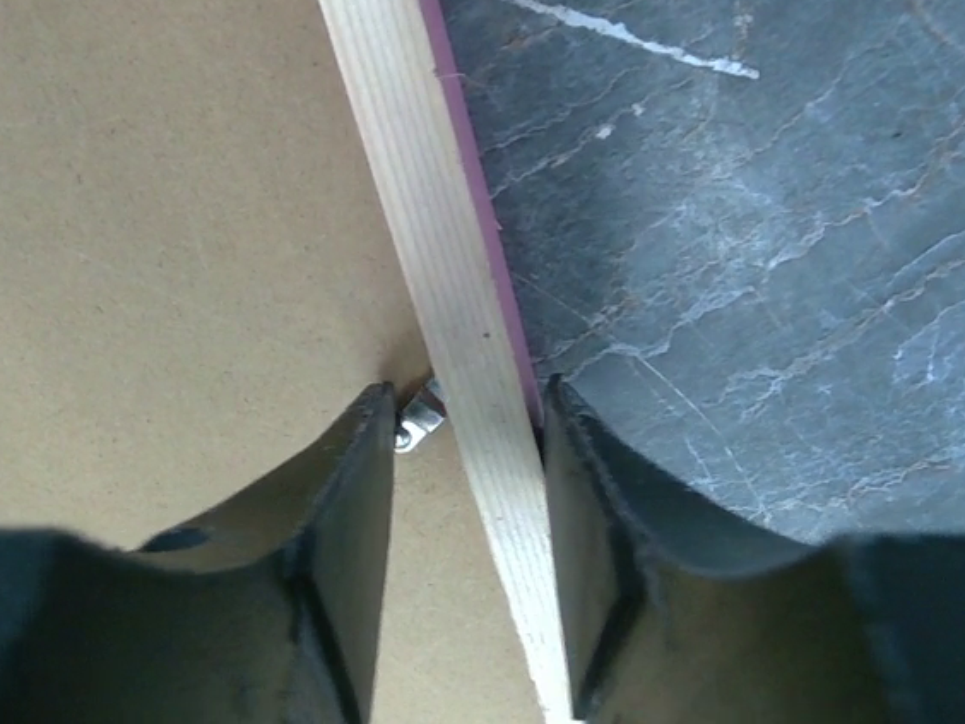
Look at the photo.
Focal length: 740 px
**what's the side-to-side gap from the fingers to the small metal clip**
1.0 centimeters to the left

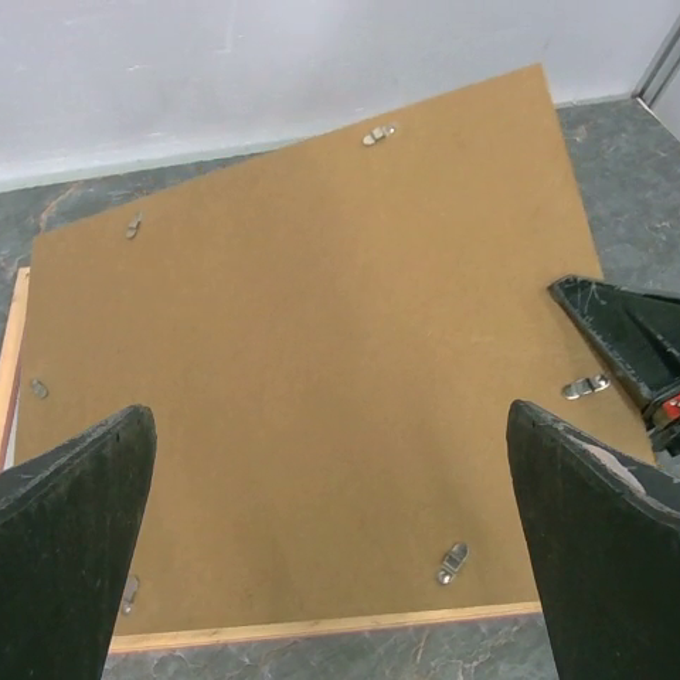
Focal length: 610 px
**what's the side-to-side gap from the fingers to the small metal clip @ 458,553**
6.2 centimeters to the right

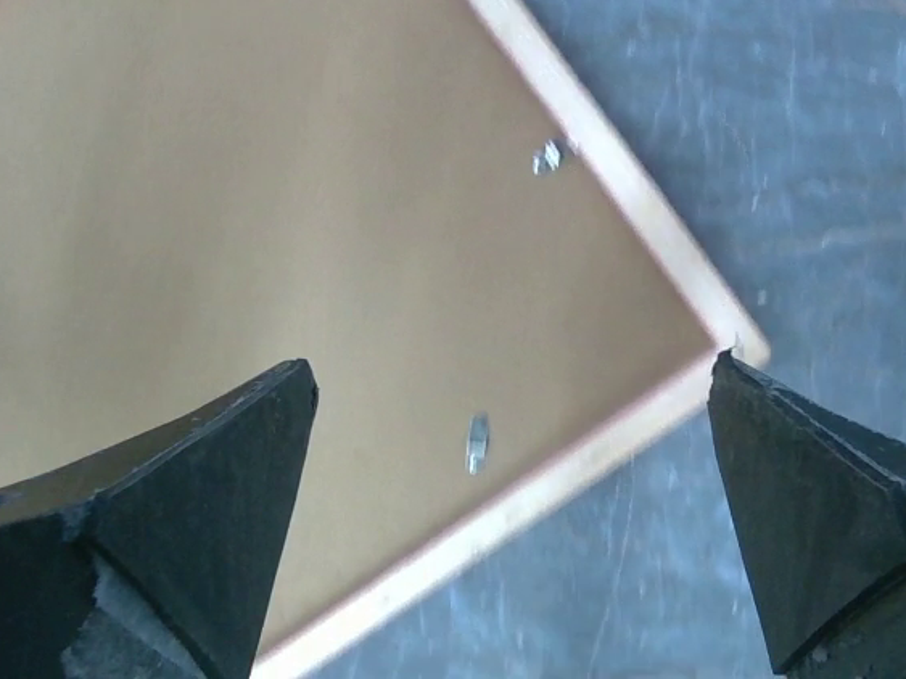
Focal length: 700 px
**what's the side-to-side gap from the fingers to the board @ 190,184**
14.0 centimeters to the left

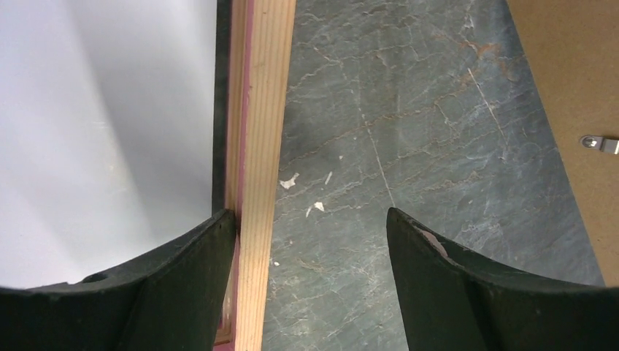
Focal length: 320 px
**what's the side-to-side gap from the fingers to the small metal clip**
14.5 centimeters to the right

